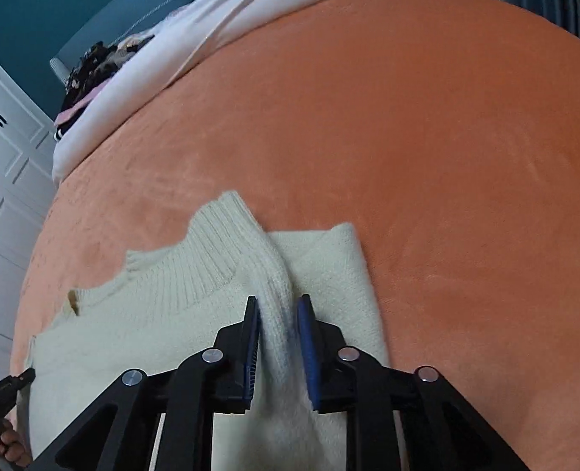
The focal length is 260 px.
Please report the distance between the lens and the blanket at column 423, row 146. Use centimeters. 19.1 cm
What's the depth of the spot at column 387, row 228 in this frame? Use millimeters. 167 mm
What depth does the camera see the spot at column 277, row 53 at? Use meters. 0.439 m
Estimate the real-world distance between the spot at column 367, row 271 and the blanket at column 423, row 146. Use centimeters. 12.5 cm
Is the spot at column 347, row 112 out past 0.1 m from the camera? yes
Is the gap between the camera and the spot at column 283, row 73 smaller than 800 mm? yes
